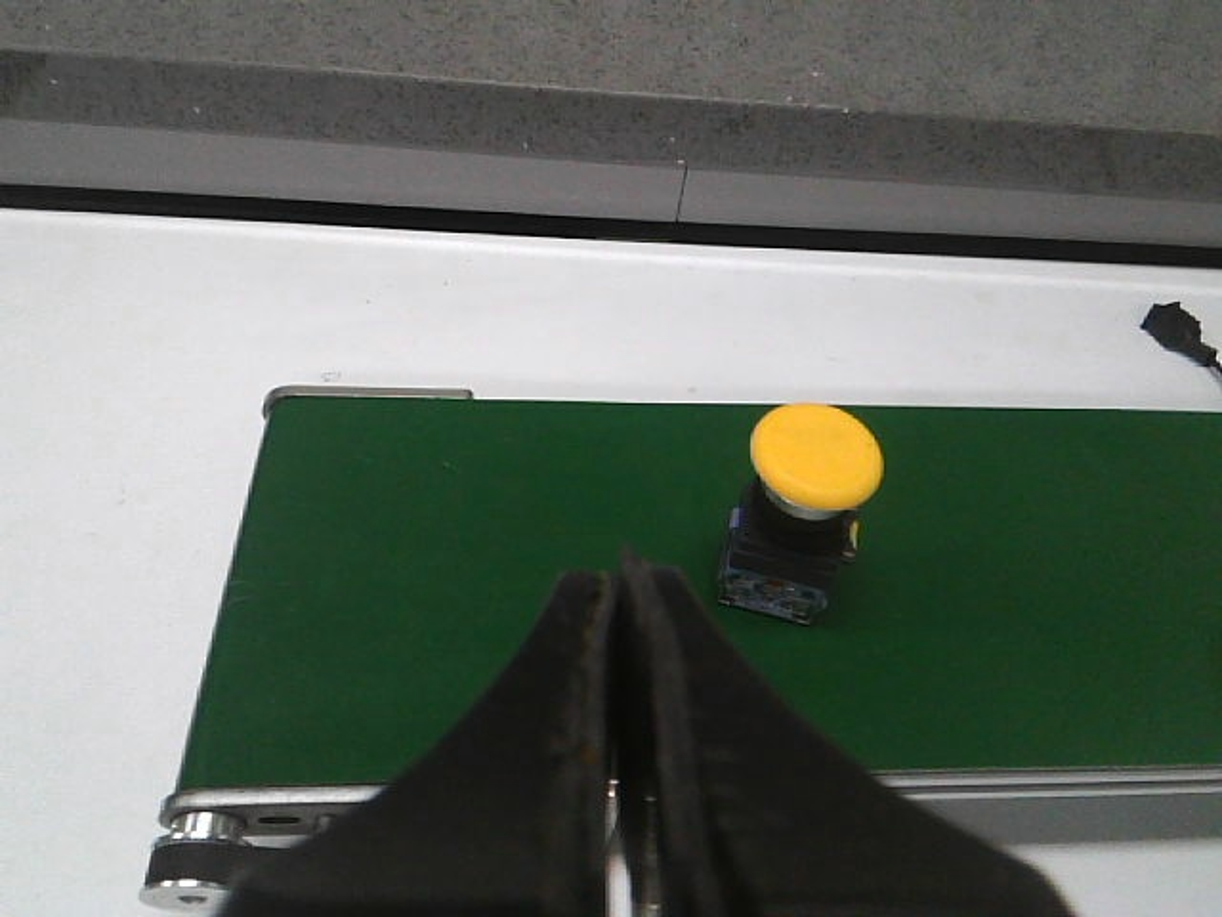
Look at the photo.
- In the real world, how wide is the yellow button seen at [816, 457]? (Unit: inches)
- 1.5 in
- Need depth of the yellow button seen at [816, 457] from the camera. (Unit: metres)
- 0.266 m
